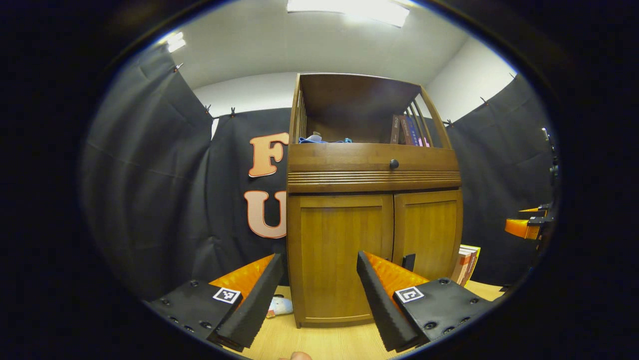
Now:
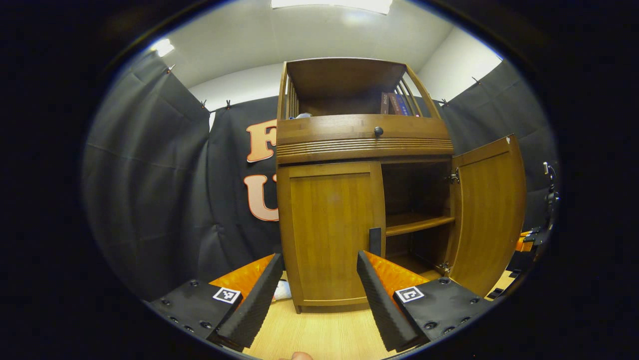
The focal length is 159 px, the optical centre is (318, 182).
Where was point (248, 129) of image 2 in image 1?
[252, 141]
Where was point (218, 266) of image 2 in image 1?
[212, 276]
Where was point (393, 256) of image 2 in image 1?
hidden
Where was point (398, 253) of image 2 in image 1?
hidden
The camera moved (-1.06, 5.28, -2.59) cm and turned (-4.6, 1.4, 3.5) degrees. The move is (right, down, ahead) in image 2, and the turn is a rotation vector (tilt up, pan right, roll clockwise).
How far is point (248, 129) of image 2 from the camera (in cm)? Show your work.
Same point in image 1: (252, 141)
Lens distortion: too large to triangulate
Depth: about 83.4 cm
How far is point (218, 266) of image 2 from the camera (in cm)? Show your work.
Same point in image 1: (212, 276)
Lens distortion: too large to triangulate
Depth: about 75.7 cm
